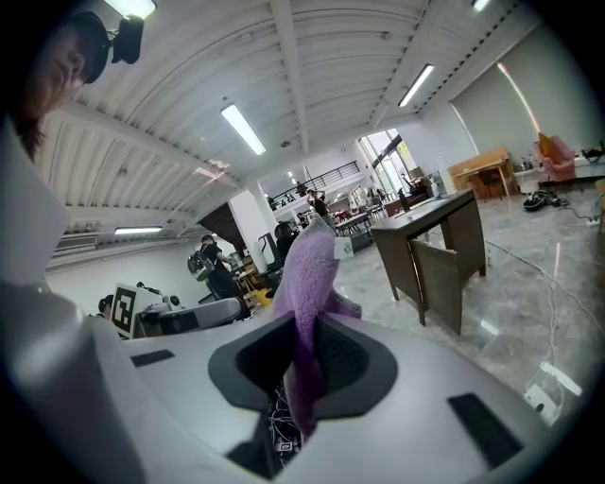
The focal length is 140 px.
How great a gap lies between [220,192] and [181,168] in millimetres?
1473

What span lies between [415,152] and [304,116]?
4445 millimetres

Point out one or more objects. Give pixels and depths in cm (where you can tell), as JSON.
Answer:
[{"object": "cabinet", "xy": [435, 246], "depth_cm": 51.0}, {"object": "cloth", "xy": [307, 275]}]

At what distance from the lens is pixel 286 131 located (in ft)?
7.960

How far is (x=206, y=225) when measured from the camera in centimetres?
419.8

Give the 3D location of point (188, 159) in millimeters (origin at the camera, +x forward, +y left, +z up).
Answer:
(1733, 1900, 1334)

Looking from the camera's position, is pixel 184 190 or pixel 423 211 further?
pixel 184 190

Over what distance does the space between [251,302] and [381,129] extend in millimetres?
5517

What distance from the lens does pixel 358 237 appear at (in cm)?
336.2

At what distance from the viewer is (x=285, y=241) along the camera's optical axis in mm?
1486

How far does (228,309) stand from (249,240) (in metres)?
3.981

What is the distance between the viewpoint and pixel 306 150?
10.197 feet

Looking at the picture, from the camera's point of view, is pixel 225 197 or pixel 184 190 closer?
pixel 184 190

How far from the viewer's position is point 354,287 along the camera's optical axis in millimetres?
1839

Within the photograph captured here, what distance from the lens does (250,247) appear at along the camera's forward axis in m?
3.827

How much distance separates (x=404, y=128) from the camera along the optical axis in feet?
11.970

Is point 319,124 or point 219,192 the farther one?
point 219,192

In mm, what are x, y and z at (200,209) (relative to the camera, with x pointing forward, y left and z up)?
(3487, 2996, 919)
